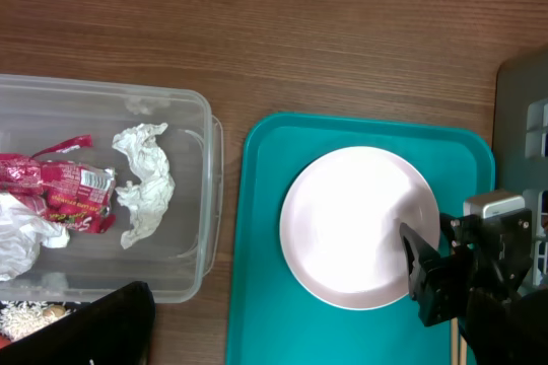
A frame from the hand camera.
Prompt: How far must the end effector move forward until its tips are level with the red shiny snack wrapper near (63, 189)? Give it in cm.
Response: Roughly 24.1 cm.

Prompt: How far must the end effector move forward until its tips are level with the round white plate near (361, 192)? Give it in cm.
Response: Roughly 27.9 cm.

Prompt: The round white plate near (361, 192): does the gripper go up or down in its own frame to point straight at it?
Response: The gripper should go down.

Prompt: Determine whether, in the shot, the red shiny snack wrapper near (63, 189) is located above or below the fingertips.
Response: In the shot, the red shiny snack wrapper near (63, 189) is above the fingertips.

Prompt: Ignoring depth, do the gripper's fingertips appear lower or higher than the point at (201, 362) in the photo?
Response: The gripper's fingertips are higher in the photo.

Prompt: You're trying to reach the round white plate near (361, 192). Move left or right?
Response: Easy: right.

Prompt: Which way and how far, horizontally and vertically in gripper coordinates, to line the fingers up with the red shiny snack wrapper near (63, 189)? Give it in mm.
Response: You'd move 266 mm left and 88 mm down.

